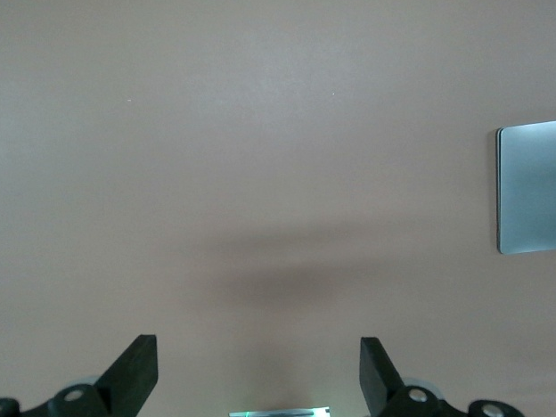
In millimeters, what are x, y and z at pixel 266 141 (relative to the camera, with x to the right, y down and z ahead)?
(-18, -109, 565)

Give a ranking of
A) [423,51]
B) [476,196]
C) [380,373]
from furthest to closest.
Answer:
[476,196]
[423,51]
[380,373]

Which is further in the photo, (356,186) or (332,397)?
(332,397)

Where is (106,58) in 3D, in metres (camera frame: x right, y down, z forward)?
(-0.274, -0.240, 0.553)

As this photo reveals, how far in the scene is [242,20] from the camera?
53.3cm

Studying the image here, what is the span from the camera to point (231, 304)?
61.9 cm

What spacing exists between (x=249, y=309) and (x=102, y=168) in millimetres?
353

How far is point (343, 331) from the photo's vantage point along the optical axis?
0.62 meters

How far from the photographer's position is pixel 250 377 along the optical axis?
2.113ft

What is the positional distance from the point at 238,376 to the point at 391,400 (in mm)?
609

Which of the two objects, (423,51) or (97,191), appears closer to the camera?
(423,51)

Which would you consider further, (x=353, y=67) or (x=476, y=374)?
(x=476, y=374)

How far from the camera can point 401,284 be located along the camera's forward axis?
59.7 centimetres

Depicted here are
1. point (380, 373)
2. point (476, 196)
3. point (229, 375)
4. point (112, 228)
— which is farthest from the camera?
point (229, 375)

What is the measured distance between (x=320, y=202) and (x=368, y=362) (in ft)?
1.48

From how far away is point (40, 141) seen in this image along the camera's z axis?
583 mm

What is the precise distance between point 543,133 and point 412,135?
0.20 meters

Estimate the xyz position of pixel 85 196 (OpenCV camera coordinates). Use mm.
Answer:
(-332, -21, 597)

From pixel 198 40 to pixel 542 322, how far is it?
2.468ft

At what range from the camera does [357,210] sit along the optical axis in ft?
1.90

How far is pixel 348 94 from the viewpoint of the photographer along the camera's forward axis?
0.55 meters

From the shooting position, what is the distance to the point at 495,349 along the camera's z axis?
608mm

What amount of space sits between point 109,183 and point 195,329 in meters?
0.30
